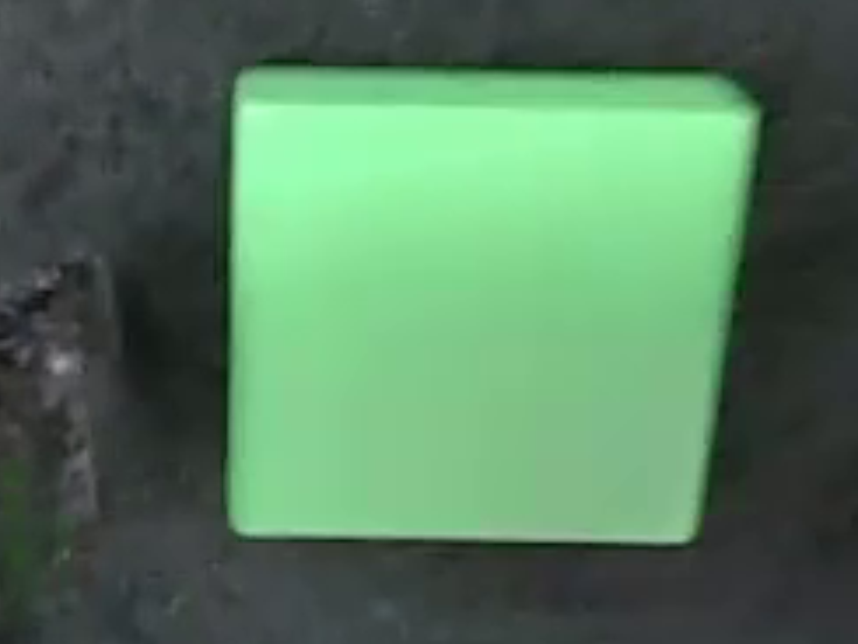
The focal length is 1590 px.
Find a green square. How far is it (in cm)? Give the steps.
Pixel: (485, 260)
Opposite edges: (233, 301), (727, 309)
Span in pixels = √((727 − 233)² + (309 − 301)²) = 494 px
Actual span ≈ 3.4 cm
Distance = focal length × actual span ÷ span in pixels = 1590 × 3.4 ÷ 494 = 10.9 cm
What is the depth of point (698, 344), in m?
0.112
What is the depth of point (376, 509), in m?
0.116
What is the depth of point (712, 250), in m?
0.109
